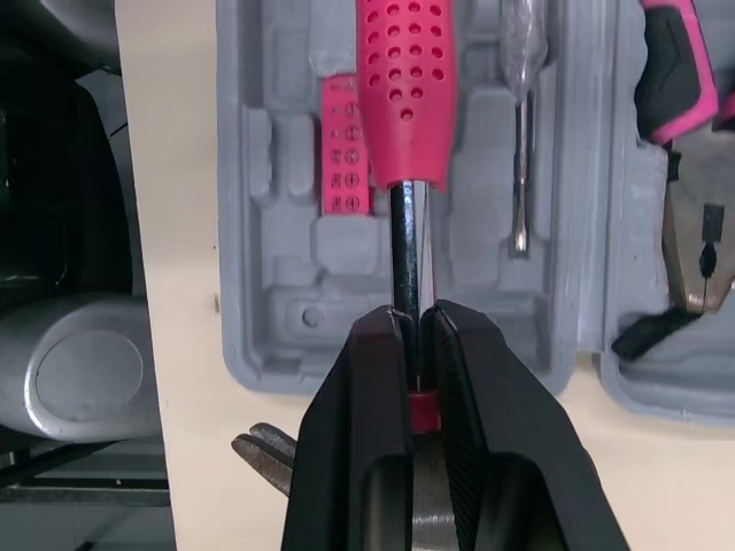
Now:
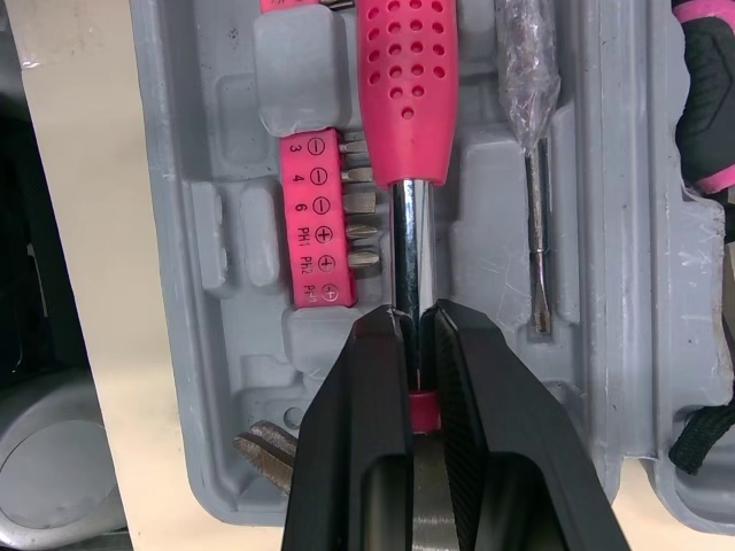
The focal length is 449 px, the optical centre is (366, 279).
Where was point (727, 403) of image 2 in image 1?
[662, 313]
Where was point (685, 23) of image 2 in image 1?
[647, 8]
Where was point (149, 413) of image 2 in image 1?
[189, 308]
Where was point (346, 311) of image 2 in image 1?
[364, 219]
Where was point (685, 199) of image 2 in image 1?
[638, 145]
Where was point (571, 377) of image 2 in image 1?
[541, 285]
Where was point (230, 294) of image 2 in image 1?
[270, 203]
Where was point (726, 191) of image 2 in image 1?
[671, 141]
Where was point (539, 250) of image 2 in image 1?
[522, 182]
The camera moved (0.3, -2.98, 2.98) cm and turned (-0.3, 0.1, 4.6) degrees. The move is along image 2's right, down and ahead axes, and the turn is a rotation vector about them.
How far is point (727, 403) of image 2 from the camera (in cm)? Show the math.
In image 1: (662, 313)
Lens distortion: too large to triangulate
Estimated depth: about 11.3 cm
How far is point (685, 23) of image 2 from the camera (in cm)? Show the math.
In image 1: (647, 8)
Lens distortion: small
With the camera's turn undone = (647, 8) rotated by (0.3, -0.1, -4.6) degrees = (624, -17)
Disparity in x = 624 - 685 = -61 px
Pixels from centre = 624 - 366 = 258 px
Depth = (focal length * move right - pixels from centre * move ahead) / disparity = (449 * 0.3 - 258 * 2.98) / (-61) = (134.7 - 768.84) / (-61) = -634.14 / (-61) = 10.4 cm
